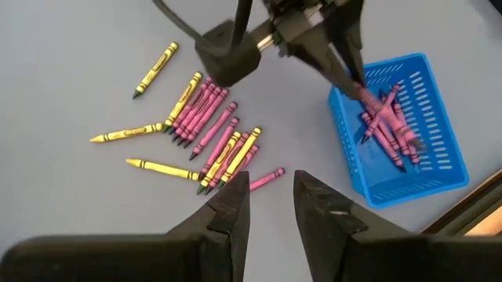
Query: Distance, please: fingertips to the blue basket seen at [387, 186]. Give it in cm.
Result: I'd put it at 24.6 centimetres.
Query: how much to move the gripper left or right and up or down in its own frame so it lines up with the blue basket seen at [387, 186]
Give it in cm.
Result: Shift 15.1 centimetres right and 10.2 centimetres down.
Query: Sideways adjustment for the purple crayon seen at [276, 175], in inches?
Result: That's 0.8 inches right.
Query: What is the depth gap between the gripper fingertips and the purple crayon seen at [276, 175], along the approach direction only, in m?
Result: Approx. 0.180 metres.
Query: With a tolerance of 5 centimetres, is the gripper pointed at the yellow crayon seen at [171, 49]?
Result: No
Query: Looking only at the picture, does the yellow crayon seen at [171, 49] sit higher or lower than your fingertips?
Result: The yellow crayon seen at [171, 49] is higher in the picture.
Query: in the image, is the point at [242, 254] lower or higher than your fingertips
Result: The point at [242, 254] is lower in the image.
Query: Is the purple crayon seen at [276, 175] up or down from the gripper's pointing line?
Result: It's down.
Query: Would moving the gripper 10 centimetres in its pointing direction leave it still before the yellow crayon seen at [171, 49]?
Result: Yes
